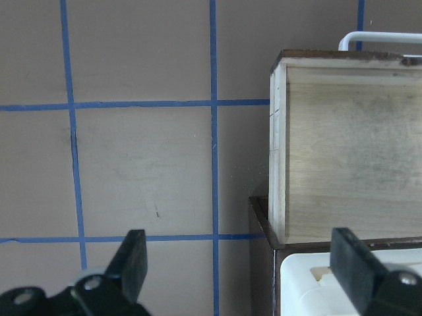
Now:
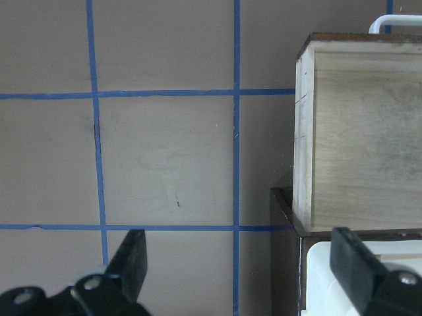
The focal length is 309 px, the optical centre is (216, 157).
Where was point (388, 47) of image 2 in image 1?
[356, 63]
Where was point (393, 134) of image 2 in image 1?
[364, 145]
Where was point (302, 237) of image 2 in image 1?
[275, 250]
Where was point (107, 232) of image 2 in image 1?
[86, 243]
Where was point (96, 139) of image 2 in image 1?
[73, 151]
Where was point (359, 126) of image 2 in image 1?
[331, 138]
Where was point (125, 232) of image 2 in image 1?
[104, 243]
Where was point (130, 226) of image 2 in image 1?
[109, 237]
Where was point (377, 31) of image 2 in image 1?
[346, 48]
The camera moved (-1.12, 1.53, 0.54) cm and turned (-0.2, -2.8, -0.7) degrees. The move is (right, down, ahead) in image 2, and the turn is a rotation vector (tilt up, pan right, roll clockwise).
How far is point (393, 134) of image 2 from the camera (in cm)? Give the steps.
Same point in image 1: (364, 145)
Lens distortion: small
Corrected for the turn = (364, 145) rotated by (0.2, 2.8, 0.7) degrees = (383, 146)
Disparity in y = 146 - 134 = 12 px
Pixels from centre = 146 - 157 = -11 px
Depth = (focal length * move down - pixels from centre * move ahead) / disparity = (309 * 1.53 - (-11) * 0.54) / 12 = (472.77 - (-5.94)) / 12 = 478.71 / 12 = 39.9 cm
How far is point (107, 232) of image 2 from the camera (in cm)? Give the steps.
Same point in image 1: (86, 243)
Lens distortion: small
Corrected for the turn = (86, 243) rotated by (0.2, 2.8, 0.7) degrees = (103, 239)
Disparity in y = 239 - 232 = 7 px, too small to triangulate
Depth by eye: about 55.1 cm
